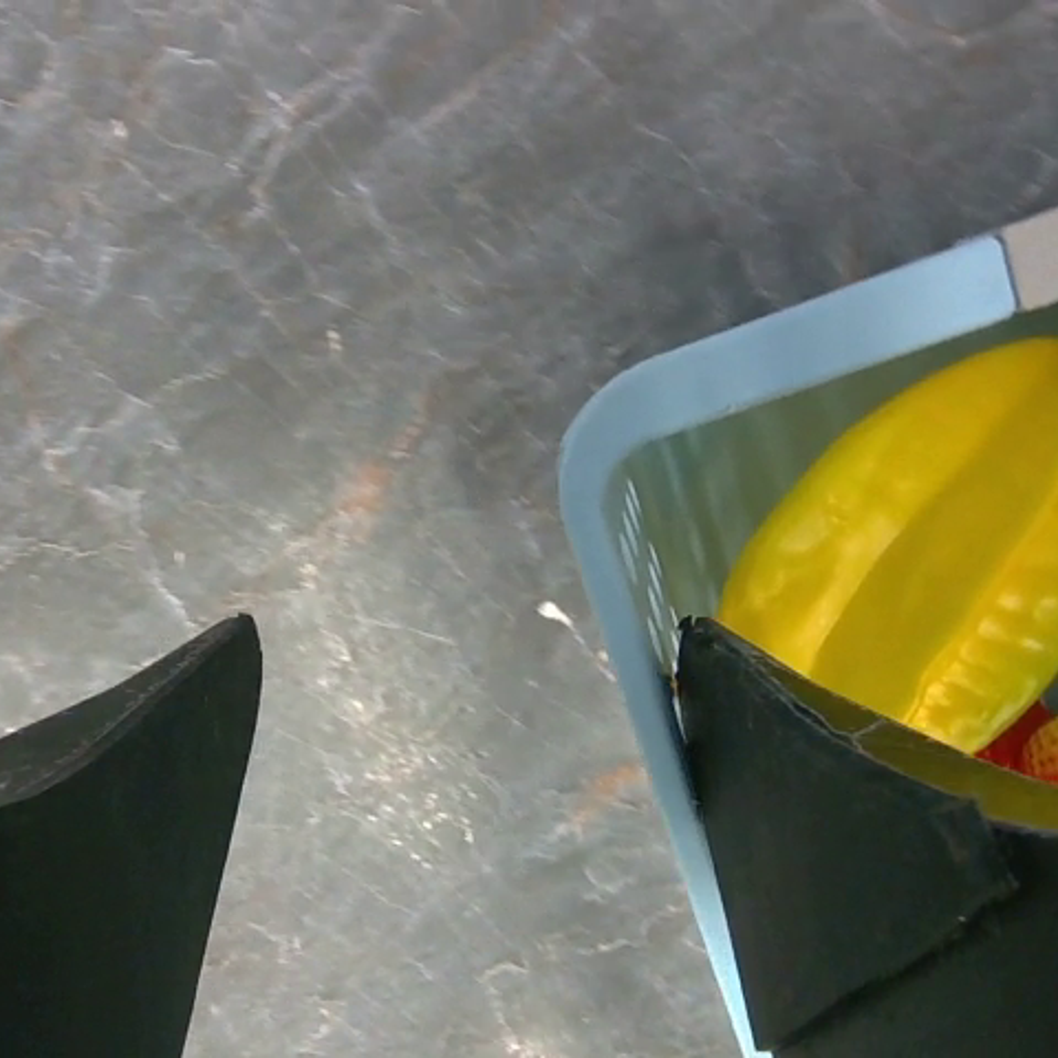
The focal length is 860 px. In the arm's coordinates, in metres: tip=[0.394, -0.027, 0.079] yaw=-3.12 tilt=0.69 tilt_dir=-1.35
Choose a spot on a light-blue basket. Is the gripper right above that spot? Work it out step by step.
Light-blue basket: at (660, 508)
Going straight down, the gripper lands at: (509, 544)
Gap right in the picture ≈ 0.036 m
Gap up in the picture ≈ 0.010 m
Picture right, in the arm's axes = (cos(yaw), sin(yaw)) = (cos(-3.12), sin(-3.12)) = (-1.000, -0.022)
Picture up, in the arm's axes = (-sin(yaw), cos(yaw)) = (0.022, -1.000)
Move = gap right × picture right + gap up × picture up = 0.036 × (-1.000, -0.022) + 0.010 × (0.022, -1.000) = (-0.036, -0.011) m
Target = tip + move = (0.394, -0.027) + (-0.036, -0.011) = (0.358, -0.038) m
Length of the move = √((-0.036)² + (-0.011)²) = 0.038 m
Lined up (within 0.02 m)? 0.038 ≥ 0.02, so no
